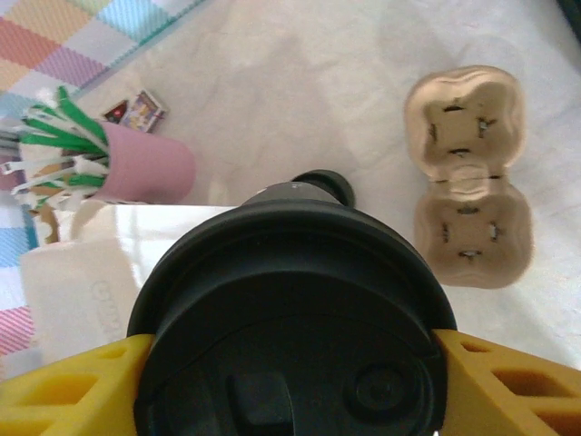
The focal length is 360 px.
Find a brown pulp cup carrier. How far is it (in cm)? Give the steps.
Pixel: (465, 113)
Endpoints: (461, 68), (476, 286)
Size in the image = sqrt((476 - 461)^2 + (286 - 68)^2) = 219 px
Real size: about 21.6 cm
Distance from the camera = focal length * real size / size in the image = 360 * 21.6 / 219 = 35.5 cm
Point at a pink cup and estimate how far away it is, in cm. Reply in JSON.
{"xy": [152, 168], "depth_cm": 50.2}
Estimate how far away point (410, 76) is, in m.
0.437
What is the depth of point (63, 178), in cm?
40.2
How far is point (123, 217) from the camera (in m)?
0.240
